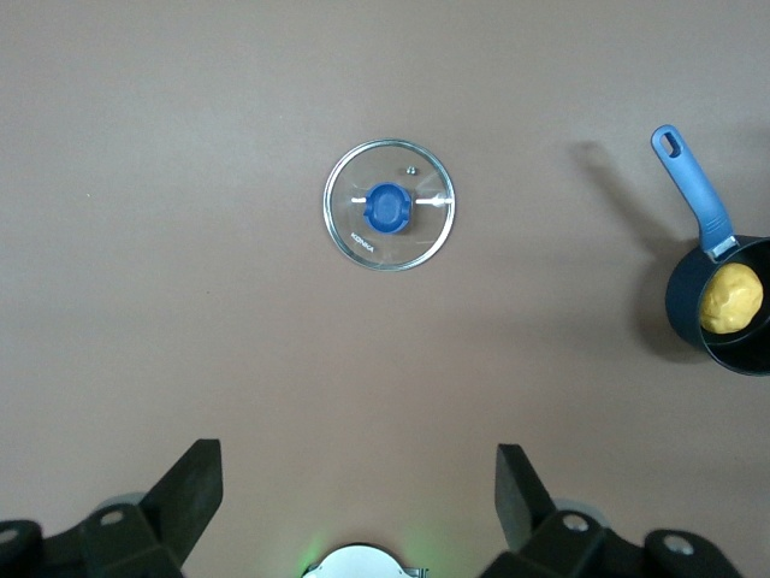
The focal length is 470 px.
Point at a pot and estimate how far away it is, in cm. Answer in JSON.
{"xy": [686, 289], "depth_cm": 57.5}
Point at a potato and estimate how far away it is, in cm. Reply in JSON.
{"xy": [732, 300], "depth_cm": 56.1}
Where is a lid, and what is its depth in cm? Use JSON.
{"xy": [390, 207], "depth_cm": 55.7}
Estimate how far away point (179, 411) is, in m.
0.685
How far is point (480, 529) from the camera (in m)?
0.706
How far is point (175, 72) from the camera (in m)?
0.592
